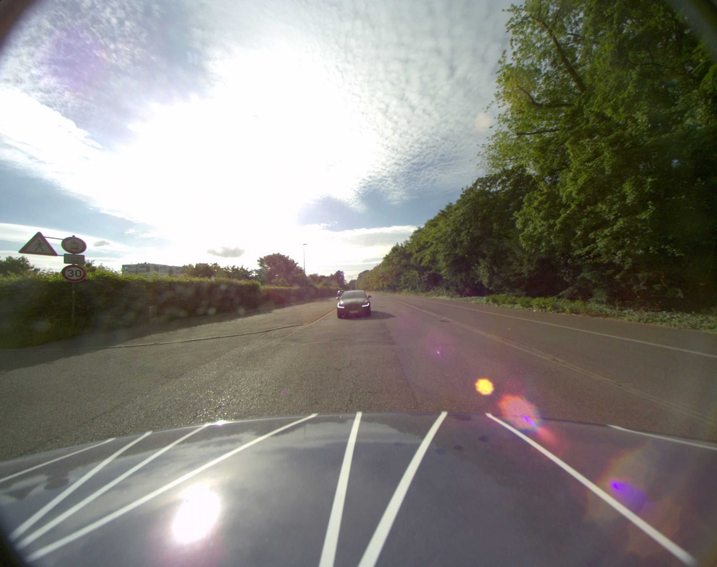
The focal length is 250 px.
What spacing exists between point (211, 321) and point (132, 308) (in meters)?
3.38

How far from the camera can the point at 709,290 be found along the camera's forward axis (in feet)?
24.9

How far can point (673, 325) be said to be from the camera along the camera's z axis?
25.8ft

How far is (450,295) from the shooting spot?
28.6 metres

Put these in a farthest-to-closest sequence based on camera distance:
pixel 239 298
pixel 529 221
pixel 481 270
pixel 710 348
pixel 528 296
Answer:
1. pixel 481 270
2. pixel 239 298
3. pixel 528 296
4. pixel 529 221
5. pixel 710 348

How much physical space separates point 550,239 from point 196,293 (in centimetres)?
1811

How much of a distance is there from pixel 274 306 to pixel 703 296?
26083mm

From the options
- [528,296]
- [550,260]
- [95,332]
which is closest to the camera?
[95,332]

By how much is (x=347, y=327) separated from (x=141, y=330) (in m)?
8.62

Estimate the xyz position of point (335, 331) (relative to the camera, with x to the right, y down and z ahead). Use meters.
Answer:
(-0.94, 1.72, 9.54)

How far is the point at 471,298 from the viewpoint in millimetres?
23005

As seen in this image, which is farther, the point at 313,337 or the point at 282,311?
the point at 282,311

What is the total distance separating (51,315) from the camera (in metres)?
8.57

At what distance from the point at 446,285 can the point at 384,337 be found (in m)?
22.1

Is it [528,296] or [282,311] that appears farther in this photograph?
[282,311]

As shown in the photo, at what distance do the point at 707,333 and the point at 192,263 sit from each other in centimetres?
6781

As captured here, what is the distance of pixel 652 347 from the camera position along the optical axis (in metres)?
6.21

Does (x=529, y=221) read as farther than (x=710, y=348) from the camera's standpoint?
Yes

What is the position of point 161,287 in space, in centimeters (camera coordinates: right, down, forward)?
(-963, 4, 1220)

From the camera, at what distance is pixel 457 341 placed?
8.40 metres

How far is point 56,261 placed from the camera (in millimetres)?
8416

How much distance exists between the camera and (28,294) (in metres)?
8.52

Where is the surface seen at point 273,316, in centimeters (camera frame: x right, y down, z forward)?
(-560, 196, 1629)
